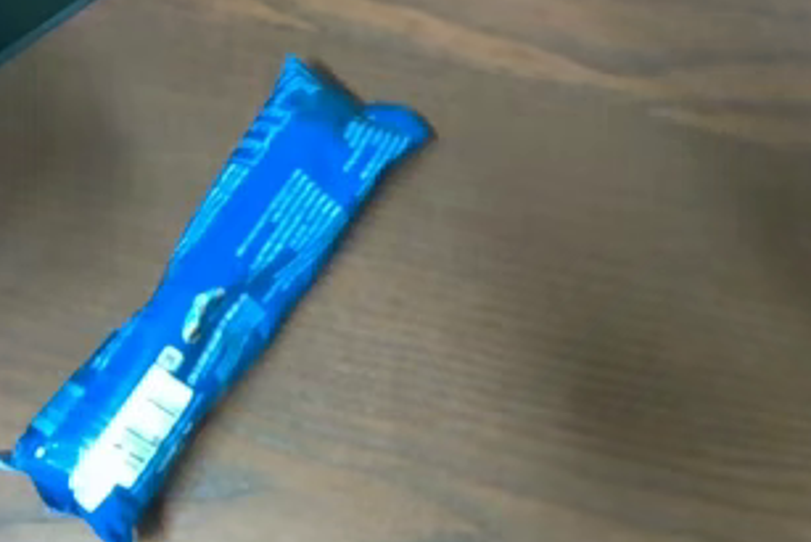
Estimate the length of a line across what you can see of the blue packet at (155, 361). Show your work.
Actual size ≈ 16.7 cm
Edge pixels: (52, 507), (347, 93)
Size in the image = √((347 − 52)² + (507 − 93)²) = 508 px
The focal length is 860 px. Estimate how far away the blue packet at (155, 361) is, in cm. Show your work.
Distance = focal length × actual size / size in the image = 860 × 16.7 / 508 = 28.3 cm
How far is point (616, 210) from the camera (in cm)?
33.8
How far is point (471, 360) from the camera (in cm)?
32.0
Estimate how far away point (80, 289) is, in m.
0.312
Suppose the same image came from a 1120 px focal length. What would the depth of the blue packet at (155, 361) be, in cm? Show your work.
Distance = focal length × actual size / size in the image = 1120 × 16.7 / 508 = 36.8 cm
